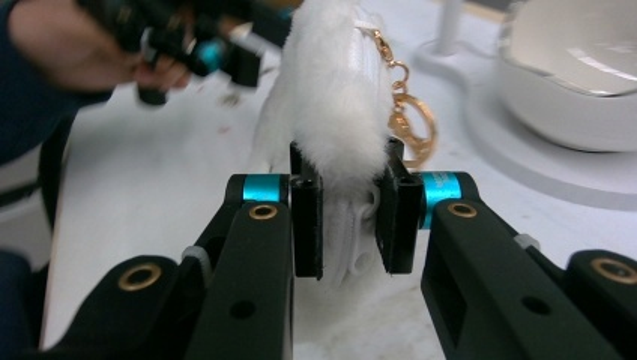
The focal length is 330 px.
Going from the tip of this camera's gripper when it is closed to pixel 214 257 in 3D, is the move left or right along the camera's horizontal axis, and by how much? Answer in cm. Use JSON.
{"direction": "left", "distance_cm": 3.2}

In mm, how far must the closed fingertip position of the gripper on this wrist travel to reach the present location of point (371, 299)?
91

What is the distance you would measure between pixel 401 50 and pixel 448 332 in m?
0.359

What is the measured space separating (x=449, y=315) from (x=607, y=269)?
0.030m

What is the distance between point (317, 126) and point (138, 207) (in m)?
0.212

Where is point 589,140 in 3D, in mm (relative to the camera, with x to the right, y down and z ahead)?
(168, -25, 199)

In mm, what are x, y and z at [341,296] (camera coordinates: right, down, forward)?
(14, 65, 183)

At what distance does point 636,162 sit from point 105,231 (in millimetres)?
361

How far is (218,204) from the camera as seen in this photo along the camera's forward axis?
0.243 meters

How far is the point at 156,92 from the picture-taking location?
0.268m

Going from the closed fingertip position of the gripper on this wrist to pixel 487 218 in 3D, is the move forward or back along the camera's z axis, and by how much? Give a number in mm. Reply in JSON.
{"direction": "back", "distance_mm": 39}

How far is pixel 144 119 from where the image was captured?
0.342 meters

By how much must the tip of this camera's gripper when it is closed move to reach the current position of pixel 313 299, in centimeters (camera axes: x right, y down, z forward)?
(-1.1, 5.9, 7.1)

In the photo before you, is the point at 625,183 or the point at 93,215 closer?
the point at 625,183

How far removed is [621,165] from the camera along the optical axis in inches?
7.95

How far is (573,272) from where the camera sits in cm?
6.1

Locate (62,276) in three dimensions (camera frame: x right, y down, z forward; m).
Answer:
(-0.171, 0.065, 0.217)

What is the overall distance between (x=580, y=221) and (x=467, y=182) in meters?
0.161

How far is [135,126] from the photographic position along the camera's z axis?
33.3 centimetres

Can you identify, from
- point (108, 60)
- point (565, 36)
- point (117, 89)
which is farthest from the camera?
point (117, 89)

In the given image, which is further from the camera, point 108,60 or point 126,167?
point 126,167

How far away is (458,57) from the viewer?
32.6 centimetres

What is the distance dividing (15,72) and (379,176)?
282mm

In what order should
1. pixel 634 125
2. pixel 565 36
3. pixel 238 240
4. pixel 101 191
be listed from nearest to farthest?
1. pixel 238 240
2. pixel 634 125
3. pixel 565 36
4. pixel 101 191

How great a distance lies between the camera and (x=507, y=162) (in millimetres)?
233

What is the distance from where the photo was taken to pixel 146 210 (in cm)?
24.8
